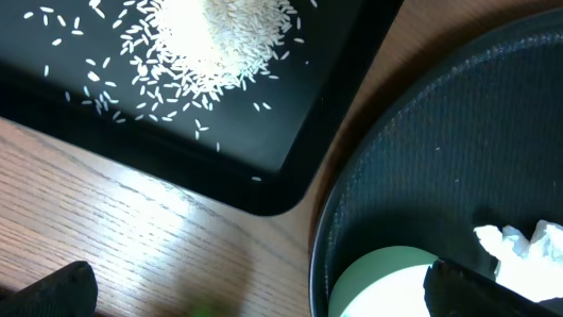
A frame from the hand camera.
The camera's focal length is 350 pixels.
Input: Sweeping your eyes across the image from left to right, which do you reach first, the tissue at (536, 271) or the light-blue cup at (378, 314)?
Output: The light-blue cup.
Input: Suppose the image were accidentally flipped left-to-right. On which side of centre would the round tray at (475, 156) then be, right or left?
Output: Left.
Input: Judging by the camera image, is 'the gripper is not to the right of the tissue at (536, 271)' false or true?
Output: True.
